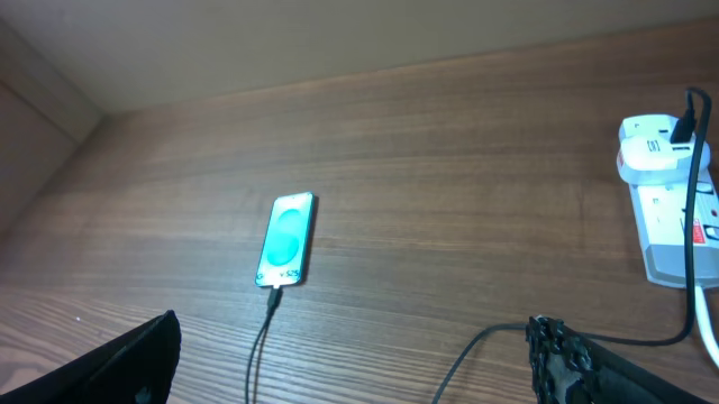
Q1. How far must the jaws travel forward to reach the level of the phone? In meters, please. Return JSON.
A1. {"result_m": 0.346}

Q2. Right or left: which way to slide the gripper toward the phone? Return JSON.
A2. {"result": "left"}

